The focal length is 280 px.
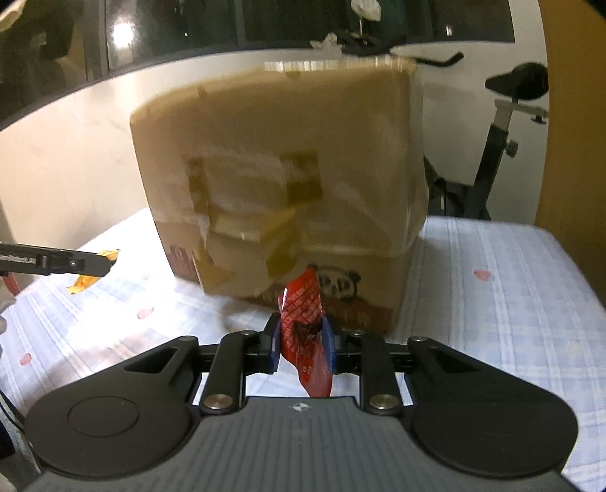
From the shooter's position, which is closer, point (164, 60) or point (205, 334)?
point (205, 334)

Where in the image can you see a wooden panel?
[571,113]

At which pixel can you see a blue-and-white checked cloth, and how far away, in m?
(492, 265), 0.291 m

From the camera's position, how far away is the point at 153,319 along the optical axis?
0.893ft

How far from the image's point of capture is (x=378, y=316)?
0.22m

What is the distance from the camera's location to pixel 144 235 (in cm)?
47.4

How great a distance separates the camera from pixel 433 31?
2.970 feet

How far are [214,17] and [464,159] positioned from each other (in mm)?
1346

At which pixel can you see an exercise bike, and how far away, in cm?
[503,125], 62.1 cm

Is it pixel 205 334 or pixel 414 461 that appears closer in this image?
pixel 414 461

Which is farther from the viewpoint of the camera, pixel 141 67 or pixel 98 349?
pixel 141 67

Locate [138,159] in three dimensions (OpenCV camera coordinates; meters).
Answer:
(-0.182, -0.102, 0.262)

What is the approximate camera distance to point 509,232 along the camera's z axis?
1.172ft

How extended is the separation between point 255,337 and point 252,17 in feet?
5.04

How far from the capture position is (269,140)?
178 mm

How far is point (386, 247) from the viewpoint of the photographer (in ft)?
0.60

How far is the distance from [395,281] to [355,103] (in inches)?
4.86

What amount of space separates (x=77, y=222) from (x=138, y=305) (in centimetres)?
98.0

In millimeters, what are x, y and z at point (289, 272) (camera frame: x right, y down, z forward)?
(-11, 17, 232)

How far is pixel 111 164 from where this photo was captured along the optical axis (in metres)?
0.92
